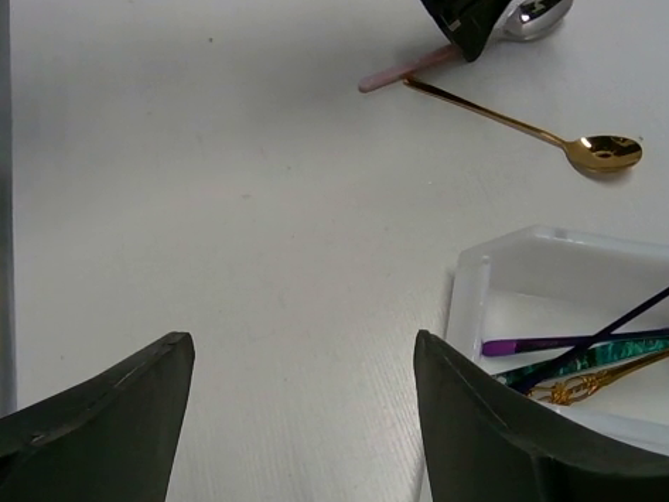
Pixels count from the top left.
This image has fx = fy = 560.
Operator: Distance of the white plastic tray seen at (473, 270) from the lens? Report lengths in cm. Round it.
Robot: 38
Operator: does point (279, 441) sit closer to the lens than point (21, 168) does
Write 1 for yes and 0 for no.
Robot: 1
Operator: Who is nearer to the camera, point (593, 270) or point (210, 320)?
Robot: point (593, 270)
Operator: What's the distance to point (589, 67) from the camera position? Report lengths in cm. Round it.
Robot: 51
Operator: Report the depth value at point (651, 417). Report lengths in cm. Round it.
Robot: 36
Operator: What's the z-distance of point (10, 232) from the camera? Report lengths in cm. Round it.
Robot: 48
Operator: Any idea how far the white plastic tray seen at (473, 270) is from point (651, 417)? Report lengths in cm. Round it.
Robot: 15
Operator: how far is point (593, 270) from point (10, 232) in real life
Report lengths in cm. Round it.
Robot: 46
